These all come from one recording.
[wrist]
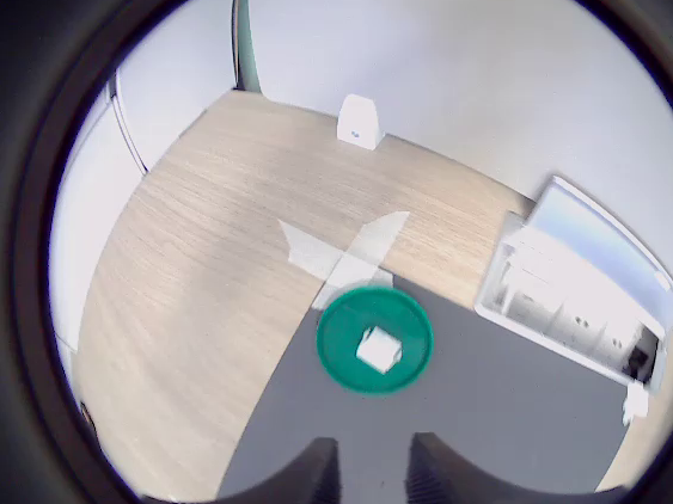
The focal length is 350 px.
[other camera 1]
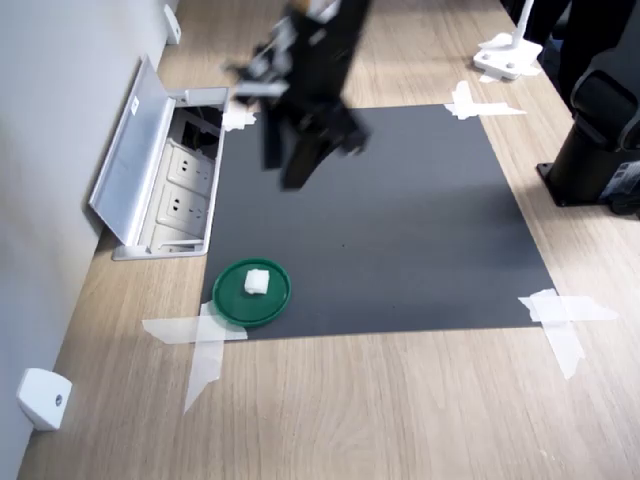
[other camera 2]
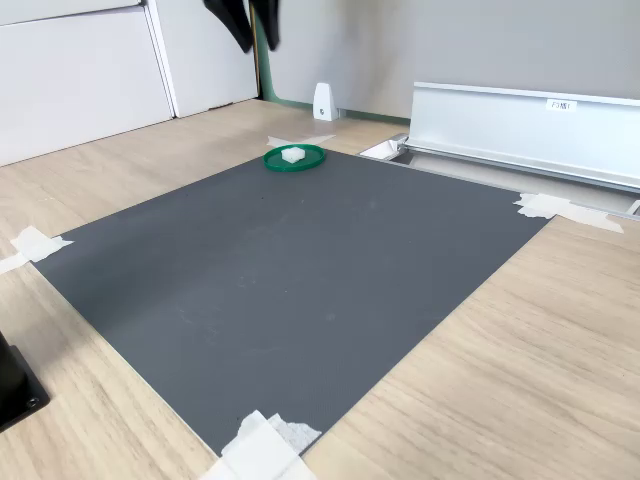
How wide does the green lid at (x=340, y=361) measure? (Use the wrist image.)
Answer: approx. 8.7 cm
